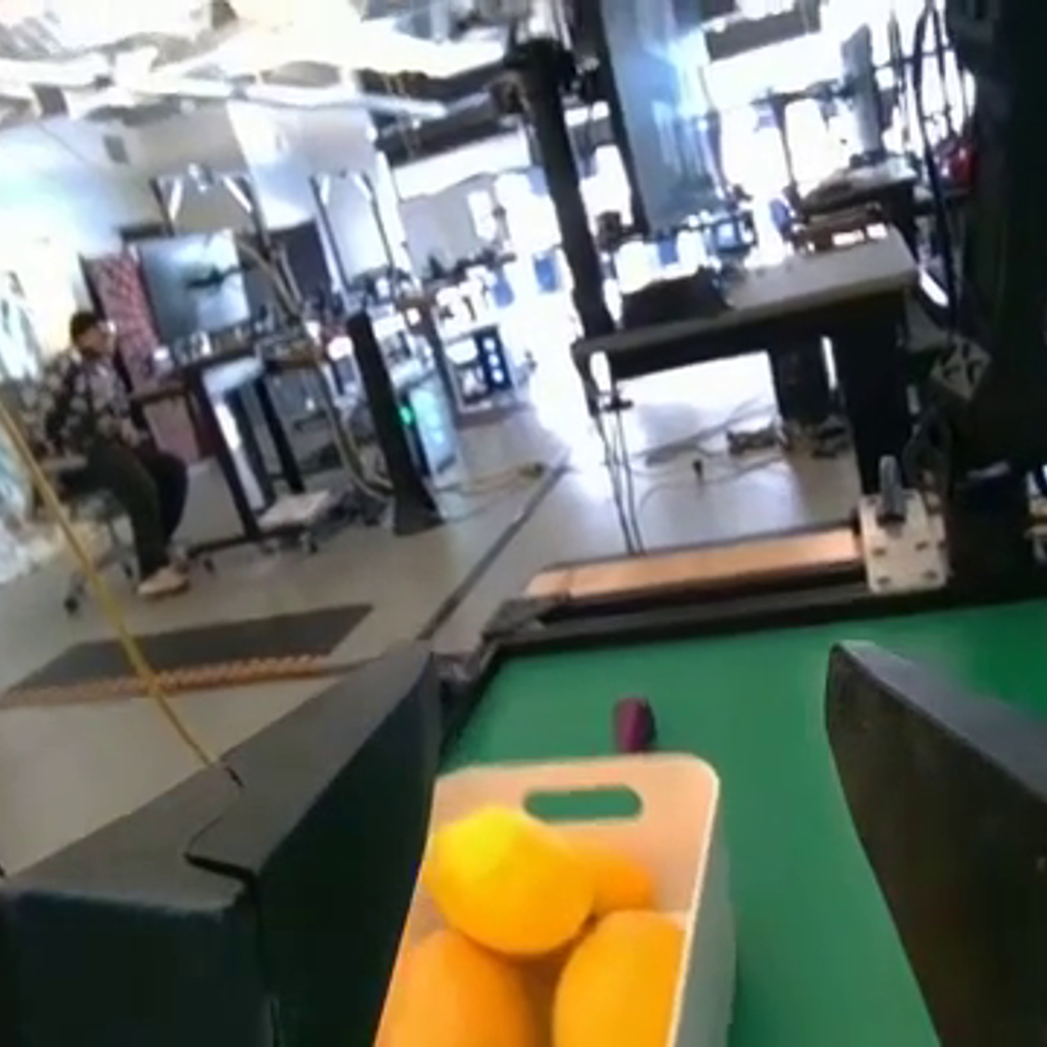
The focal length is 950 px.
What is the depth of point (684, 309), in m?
1.245
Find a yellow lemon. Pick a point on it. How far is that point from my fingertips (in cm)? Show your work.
Where the fingertips would meet: pixel (644, 697), depth ≈ 11.0 cm
Yellow lemon: pixel (507, 882), depth ≈ 34.9 cm
Forward = object depth - fingertip depth = 34.9 - 11.0 = 23.9 cm
Right of the fingertips ≈ -2.9 cm
Down from the fingertips ≈ 11.1 cm
Total distance = √(forward² + right² + down²) = √(23.9² + (-2.9)² + 11.1²) = 26.5 cm
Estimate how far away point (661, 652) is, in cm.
67.8
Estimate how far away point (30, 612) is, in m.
4.445
